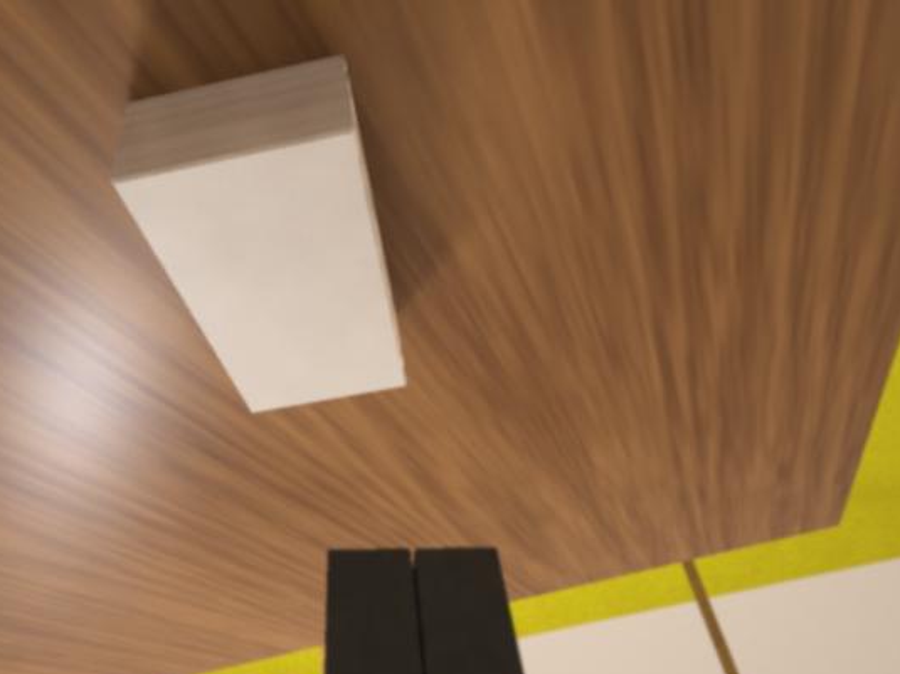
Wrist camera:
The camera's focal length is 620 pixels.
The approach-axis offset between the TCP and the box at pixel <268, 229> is 85 mm.
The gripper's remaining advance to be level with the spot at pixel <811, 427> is 185 mm.
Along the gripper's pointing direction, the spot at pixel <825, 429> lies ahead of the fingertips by 186 mm.
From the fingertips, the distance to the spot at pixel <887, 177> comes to 216 mm.
